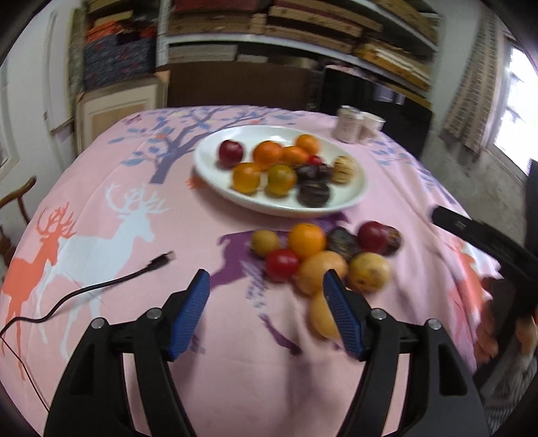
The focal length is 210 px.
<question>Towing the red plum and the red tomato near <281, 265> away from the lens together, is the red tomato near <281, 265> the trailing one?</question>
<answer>yes</answer>
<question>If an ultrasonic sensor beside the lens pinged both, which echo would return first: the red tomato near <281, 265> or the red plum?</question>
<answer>the red tomato</answer>
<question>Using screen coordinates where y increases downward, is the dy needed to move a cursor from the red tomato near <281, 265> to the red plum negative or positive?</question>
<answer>negative</answer>
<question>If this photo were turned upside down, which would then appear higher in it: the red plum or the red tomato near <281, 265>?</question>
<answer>the red tomato</answer>
